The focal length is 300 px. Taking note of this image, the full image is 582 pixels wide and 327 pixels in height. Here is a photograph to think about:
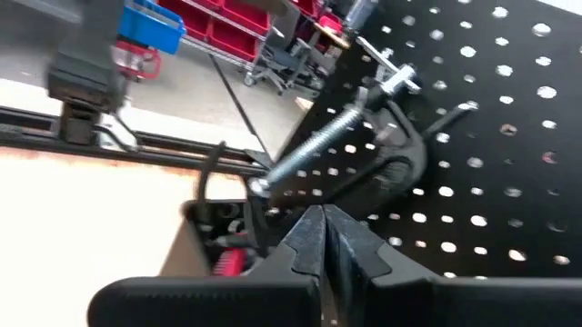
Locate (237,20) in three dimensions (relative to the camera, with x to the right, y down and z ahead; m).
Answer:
(-0.578, -1.540, 3.106)

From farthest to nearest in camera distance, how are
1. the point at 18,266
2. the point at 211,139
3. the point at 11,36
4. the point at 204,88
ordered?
the point at 204,88 > the point at 11,36 > the point at 211,139 > the point at 18,266

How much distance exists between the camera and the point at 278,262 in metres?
0.064

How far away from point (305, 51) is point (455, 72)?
3.944m

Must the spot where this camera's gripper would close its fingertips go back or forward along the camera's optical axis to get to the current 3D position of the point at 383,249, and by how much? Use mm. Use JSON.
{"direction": "back", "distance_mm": 39}

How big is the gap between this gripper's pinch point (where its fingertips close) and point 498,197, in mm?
126

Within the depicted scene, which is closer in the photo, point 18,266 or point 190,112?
point 18,266

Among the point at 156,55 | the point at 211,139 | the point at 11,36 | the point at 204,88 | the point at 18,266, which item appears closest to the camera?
the point at 18,266

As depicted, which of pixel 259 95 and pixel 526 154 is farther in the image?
pixel 259 95

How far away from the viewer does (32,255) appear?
32.6 cm

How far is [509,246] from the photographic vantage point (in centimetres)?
16.5

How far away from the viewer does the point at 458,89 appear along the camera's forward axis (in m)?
0.190

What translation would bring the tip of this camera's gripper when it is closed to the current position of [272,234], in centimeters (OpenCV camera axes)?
(-2.8, 4.2, 14.5)

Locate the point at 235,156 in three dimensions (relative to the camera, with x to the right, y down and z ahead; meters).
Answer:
(-0.130, -0.020, 0.670)

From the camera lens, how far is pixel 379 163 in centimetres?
21.7

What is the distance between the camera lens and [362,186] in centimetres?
22.8

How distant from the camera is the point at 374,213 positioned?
0.726 ft

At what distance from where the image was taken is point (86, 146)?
1.525ft

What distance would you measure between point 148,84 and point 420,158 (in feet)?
8.221

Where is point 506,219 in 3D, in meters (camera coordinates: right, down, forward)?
(0.123, 0.031, 0.167)

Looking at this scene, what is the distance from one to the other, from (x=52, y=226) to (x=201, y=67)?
307.5 cm

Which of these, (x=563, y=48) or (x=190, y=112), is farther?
(x=190, y=112)

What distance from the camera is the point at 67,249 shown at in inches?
13.75

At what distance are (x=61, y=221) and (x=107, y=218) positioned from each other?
0.052 meters

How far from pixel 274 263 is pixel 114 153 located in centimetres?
52.0

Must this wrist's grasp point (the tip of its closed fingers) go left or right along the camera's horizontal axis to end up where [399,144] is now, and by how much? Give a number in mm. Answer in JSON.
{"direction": "right", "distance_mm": 66}

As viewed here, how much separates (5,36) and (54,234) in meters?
2.269
